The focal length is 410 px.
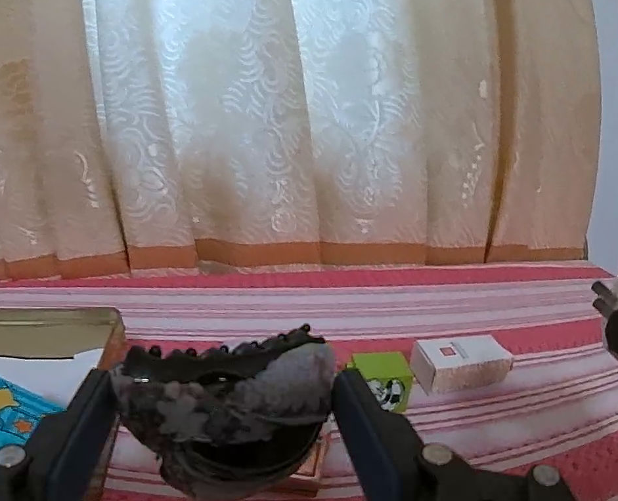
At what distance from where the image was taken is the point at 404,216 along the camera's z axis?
0.521 meters

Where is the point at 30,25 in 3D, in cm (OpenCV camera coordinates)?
(-30.5, -27.5, 33.1)

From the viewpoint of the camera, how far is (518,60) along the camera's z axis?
46.2cm

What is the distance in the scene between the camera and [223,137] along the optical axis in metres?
0.451

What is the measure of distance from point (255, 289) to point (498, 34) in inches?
19.18

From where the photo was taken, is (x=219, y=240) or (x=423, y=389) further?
(x=219, y=240)

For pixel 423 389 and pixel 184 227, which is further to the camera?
pixel 184 227

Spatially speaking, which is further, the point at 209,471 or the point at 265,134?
the point at 265,134

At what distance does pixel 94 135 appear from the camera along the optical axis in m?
0.403

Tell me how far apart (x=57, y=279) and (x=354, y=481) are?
445mm

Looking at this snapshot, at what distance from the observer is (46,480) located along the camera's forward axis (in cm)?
5.6

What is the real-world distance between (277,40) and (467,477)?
0.438 metres

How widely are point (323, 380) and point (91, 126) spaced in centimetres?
42.2

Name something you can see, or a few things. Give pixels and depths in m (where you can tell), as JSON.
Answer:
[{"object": "white box", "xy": [462, 361], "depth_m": 0.279}, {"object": "open gold tin", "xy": [25, 326], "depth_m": 0.259}, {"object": "green cube", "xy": [379, 379]}]

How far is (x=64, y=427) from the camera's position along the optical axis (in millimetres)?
72

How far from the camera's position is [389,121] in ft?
1.543

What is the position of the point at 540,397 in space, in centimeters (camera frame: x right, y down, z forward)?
(19.4, 11.2, 27.1)

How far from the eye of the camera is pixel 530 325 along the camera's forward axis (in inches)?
15.33
